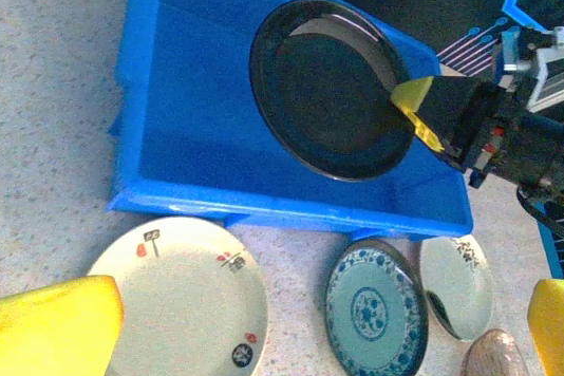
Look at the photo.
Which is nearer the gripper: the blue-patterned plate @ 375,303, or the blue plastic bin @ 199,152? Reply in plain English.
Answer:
My pick is the blue plastic bin.
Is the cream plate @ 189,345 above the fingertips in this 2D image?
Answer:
No.
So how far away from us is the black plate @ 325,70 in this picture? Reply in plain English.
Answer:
The black plate @ 325,70 sits about 13.1 in away.
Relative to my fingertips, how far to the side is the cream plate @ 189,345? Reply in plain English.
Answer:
Approximately 4.1 in to the left.
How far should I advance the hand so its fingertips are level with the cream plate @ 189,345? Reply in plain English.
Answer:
That'd be 5.7 in.
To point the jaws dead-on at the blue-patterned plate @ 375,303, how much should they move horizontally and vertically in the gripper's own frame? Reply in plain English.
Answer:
Move 2.2 in to the right and 11.0 in down.
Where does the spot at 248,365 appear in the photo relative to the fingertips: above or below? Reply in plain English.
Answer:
The spot at 248,365 appears below the fingertips in the photo.
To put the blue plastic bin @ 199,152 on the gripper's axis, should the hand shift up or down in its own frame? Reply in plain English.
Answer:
In the gripper's own frame, pointing straight at the blue plastic bin @ 199,152 requires the gripper to move down.
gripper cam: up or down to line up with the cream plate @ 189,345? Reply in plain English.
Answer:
The answer is down.
